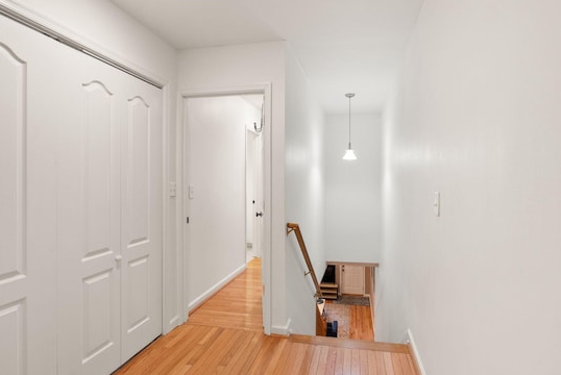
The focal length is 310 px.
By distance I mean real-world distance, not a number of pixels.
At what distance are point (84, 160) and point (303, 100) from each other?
7.98 feet

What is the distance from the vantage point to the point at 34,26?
165 cm

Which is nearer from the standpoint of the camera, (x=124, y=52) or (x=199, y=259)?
(x=124, y=52)

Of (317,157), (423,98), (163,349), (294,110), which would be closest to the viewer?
(423,98)

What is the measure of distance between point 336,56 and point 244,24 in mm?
1094

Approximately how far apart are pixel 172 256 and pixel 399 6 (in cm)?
270

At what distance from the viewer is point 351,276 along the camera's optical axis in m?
8.81

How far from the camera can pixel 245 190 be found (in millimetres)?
4902

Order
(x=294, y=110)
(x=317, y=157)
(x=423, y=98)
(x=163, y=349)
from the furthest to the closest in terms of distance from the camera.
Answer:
(x=317, y=157) > (x=294, y=110) > (x=163, y=349) > (x=423, y=98)

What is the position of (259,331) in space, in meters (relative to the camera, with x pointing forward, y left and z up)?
(2.77, 0.18, -1.26)

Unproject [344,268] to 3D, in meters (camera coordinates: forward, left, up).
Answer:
(8.89, -1.85, -2.30)

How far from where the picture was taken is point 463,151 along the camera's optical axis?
128 centimetres

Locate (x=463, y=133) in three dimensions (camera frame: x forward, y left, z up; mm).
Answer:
(1274, -771, 227)

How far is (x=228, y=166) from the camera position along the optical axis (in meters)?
4.24

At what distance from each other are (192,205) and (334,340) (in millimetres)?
1805

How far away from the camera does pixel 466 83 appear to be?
4.04 ft

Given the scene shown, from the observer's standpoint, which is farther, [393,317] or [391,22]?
[393,317]

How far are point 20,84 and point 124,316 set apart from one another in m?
1.60

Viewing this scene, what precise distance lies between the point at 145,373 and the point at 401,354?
1.83 m

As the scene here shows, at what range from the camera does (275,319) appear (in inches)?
106

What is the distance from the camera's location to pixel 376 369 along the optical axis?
2.15m

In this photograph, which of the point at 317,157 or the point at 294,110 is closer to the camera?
the point at 294,110

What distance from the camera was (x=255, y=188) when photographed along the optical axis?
583cm
